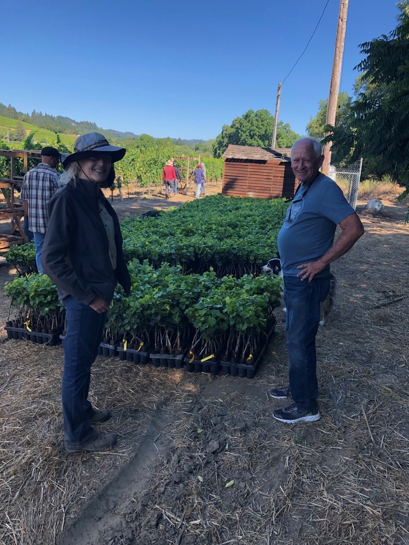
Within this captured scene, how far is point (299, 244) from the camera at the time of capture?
9.54 ft

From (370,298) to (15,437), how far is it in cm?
596

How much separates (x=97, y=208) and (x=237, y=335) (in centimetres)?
225

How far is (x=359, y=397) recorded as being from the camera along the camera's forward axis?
3.68 meters

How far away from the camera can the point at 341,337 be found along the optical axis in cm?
510

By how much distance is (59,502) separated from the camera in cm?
246

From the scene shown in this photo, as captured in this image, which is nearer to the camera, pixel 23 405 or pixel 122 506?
pixel 122 506

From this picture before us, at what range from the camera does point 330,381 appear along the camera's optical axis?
3.97 meters

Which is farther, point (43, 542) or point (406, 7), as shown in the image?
point (406, 7)

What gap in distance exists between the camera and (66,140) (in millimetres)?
65062

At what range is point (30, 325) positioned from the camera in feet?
15.6

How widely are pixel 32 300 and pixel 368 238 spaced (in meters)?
11.9

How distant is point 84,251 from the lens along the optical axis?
255cm

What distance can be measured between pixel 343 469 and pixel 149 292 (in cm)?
256

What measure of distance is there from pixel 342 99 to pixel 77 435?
46.1m

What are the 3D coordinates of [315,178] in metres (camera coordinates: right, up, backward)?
(0.85, 0.72, -2.87)

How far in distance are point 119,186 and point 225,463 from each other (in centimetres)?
2152

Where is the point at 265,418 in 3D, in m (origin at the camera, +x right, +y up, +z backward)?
(0.55, -1.30, -3.35)

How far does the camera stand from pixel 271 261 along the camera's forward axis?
659 centimetres

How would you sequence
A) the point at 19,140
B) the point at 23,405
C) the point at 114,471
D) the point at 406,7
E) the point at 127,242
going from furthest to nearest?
the point at 19,140 → the point at 406,7 → the point at 127,242 → the point at 23,405 → the point at 114,471

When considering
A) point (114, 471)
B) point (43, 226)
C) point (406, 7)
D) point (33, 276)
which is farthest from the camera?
point (406, 7)

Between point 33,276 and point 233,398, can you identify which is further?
point 33,276

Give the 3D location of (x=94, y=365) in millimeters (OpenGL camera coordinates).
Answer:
(-1237, -1051, -4207)
